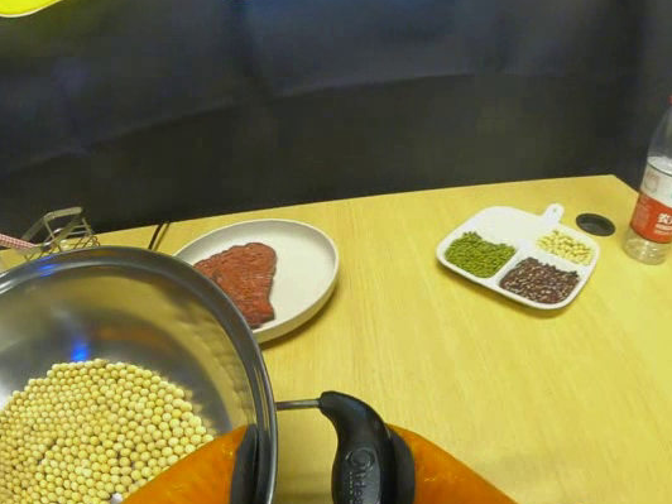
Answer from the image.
Can you measure the spot at pixel column 109, row 425 to the spot at pixel column 166, row 138 (centimetres)? Round it. Return JSON.
Answer: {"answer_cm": 50}
How far is the spot at pixel column 502, row 234 from the spot at pixel column 610, row 307 (centimetres)? Round it. Return JSON.
Answer: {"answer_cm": 16}
Distance of the spot at pixel column 610, row 307 from the lens (centimetres)? Round it. Return JSON.
Answer: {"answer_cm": 34}
